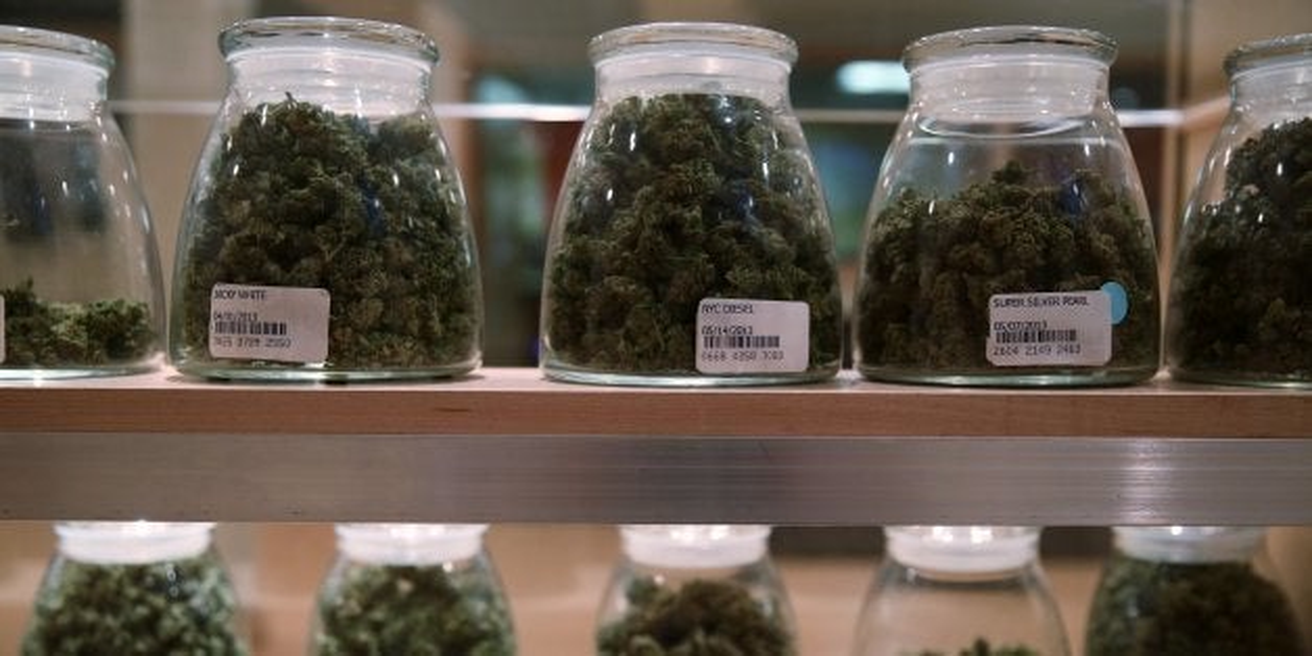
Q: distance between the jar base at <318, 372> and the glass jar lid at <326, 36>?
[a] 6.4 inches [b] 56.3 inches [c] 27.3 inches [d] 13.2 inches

a

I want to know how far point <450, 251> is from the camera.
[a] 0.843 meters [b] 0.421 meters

a

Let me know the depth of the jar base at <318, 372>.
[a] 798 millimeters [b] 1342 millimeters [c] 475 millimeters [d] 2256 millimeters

a

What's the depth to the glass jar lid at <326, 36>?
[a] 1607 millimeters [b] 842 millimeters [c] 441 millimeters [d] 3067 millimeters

b

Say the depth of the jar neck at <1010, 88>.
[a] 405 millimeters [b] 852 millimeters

b

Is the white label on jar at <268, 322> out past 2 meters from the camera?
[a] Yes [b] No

b

